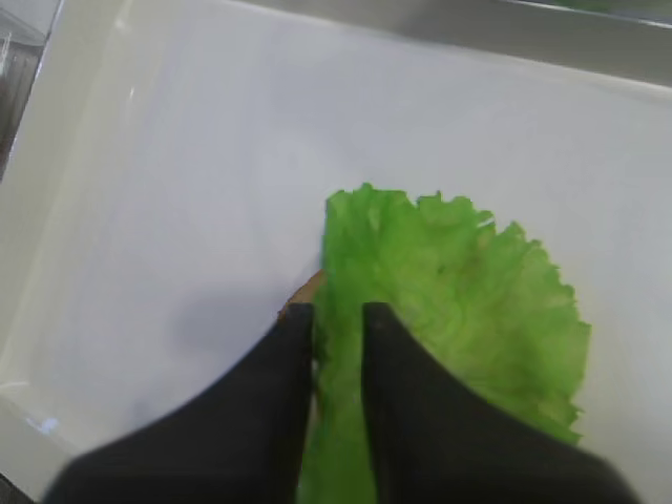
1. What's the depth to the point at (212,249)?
23.2 cm.
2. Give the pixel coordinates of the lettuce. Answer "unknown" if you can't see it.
(462,305)
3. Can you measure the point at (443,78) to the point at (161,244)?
14.7 cm.
